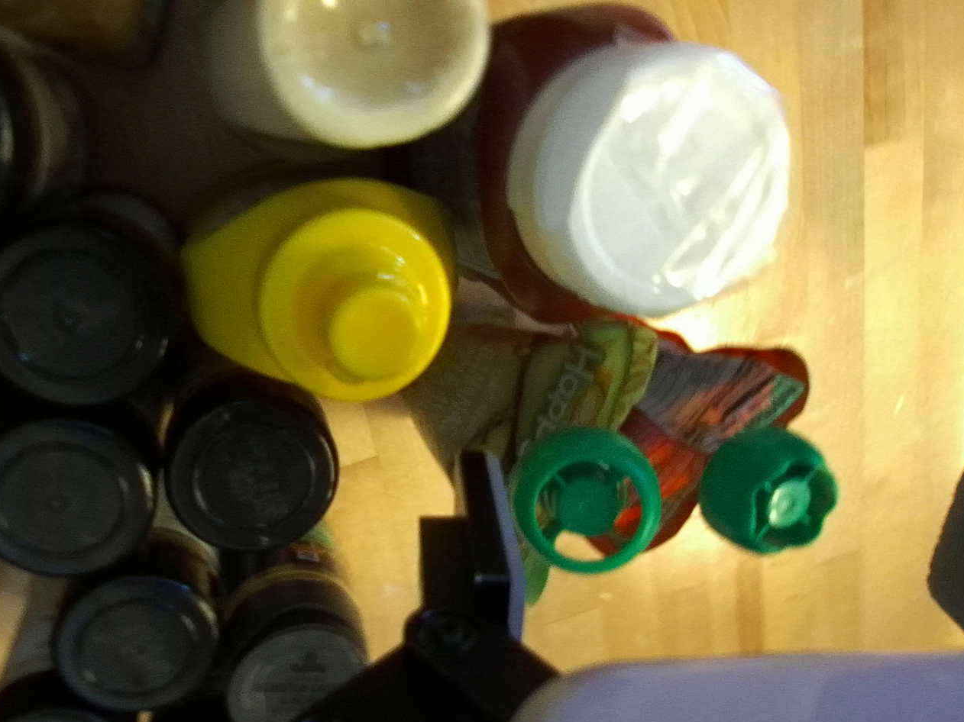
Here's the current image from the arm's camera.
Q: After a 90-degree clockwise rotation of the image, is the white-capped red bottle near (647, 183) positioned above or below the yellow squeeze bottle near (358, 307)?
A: below
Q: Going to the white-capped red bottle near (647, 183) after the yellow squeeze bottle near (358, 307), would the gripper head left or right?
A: right
